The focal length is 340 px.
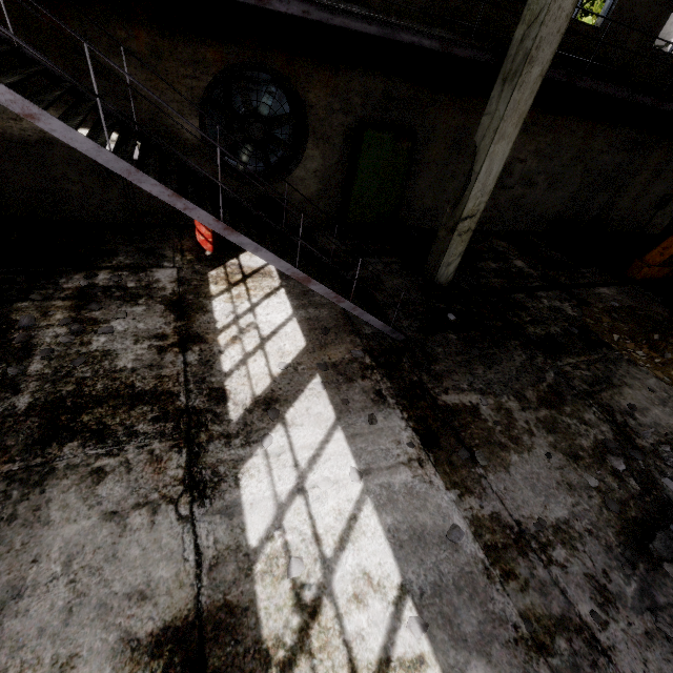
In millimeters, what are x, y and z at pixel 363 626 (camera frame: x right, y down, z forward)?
(228, 2460, 2857)

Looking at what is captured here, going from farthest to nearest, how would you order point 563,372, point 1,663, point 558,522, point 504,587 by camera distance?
point 563,372 → point 558,522 → point 504,587 → point 1,663

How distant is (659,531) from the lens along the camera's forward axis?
3.98 meters

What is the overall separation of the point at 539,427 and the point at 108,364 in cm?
605

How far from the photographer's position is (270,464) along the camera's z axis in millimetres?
3785

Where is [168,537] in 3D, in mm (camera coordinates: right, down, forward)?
(-1541, 1850, 3092)

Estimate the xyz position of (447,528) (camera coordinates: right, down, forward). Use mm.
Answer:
(1184, 2048, 3592)

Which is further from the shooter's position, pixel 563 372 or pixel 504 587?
pixel 563 372

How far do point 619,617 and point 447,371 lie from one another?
3221 millimetres

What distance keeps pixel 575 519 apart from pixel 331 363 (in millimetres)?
3557

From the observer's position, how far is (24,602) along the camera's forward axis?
8.57ft

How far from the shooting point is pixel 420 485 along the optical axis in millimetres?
3906

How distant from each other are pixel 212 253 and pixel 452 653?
6951 millimetres

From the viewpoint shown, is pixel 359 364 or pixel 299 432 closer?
pixel 299 432

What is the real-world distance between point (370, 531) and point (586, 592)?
222 cm

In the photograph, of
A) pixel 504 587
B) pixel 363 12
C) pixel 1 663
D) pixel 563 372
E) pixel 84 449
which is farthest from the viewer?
pixel 563 372

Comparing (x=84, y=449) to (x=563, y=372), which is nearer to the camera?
(x=84, y=449)

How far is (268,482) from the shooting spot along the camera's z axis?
11.9ft

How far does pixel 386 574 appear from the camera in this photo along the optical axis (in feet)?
10.4

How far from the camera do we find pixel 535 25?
476 cm

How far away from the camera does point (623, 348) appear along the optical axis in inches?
272

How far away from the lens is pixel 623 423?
17.3 feet

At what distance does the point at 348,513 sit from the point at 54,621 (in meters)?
2.49
